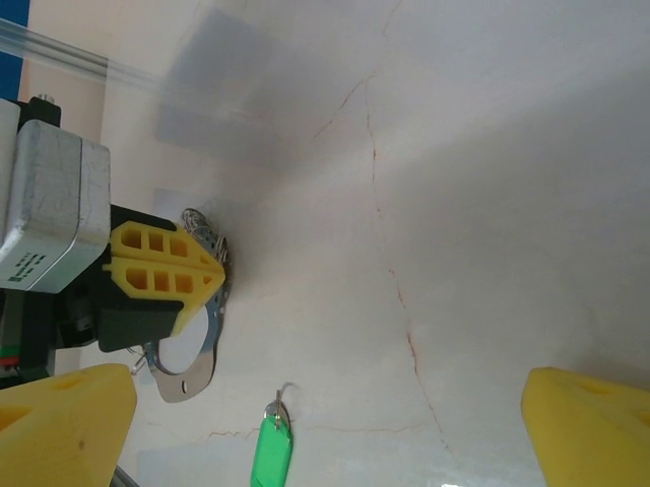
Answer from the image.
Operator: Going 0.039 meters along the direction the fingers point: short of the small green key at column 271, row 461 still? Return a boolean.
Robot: true
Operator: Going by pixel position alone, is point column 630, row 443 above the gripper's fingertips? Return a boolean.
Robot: false
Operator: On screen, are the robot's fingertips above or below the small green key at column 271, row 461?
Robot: above
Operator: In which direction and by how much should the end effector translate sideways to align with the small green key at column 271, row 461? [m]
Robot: left: 0.026 meters
